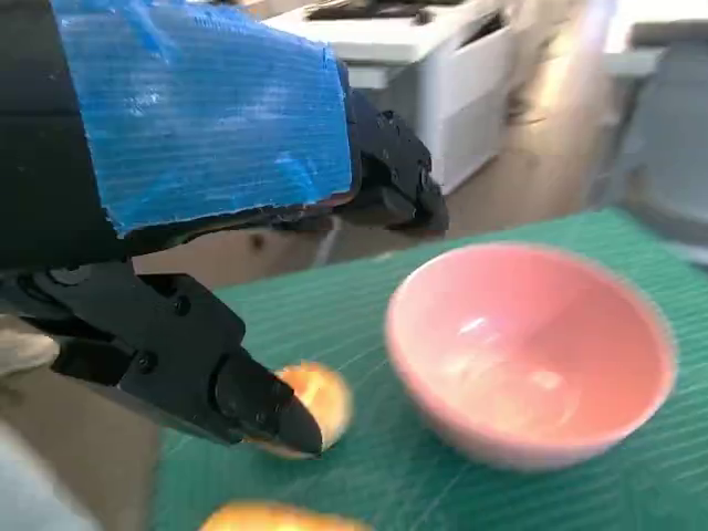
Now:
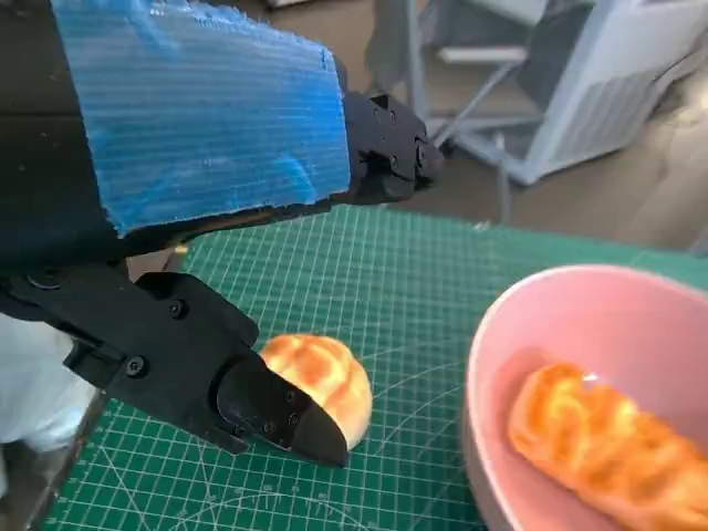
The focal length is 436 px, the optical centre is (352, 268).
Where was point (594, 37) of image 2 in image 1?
[431, 85]
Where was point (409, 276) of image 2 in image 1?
[344, 308]
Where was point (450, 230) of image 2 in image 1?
[364, 266]
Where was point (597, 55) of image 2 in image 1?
[440, 96]
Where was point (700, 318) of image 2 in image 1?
[523, 260]
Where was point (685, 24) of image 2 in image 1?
[494, 55]
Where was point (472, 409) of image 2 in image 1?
[395, 361]
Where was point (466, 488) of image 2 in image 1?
[428, 430]
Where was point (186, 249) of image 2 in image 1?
hidden
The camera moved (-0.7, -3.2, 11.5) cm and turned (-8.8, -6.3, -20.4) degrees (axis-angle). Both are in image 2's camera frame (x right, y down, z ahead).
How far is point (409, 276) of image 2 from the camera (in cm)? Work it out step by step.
In image 1: (344, 308)
Lens distortion: small
Corrected for the turn = (344, 308) rotated by (8.8, 6.3, 20.4) degrees = (389, 245)
Parallax in y = 245 - 276 = -31 px
Pixels from centre = 245 - 268 = -23 px
Depth = (focal length * move down - pixels from centre * move ahead) / parallax = (436 * (-3.2) - (-23) * 11.5) / (-31) = (-1395.2 - (-264.5)) / (-31) = -1130.7 / (-31) = 36.5 cm
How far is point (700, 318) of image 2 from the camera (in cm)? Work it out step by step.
In image 1: (523, 260)
Lens distortion: small
Corrected for the turn = (523, 260) rotated by (8.8, 6.3, 20.4) degrees = (585, 264)
Parallax in x = 585 - 700 = -115 px
Pixels from centre = 585 - 352 = 233 px
Depth = (focal length * move right - pixels from centre * move ahead) / parallax = (436 * (-0.7) - 233 * 11.5) / (-115) = (-305.2 - 2679.5) / (-115) = -2984.7 / (-115) = 26.0 cm
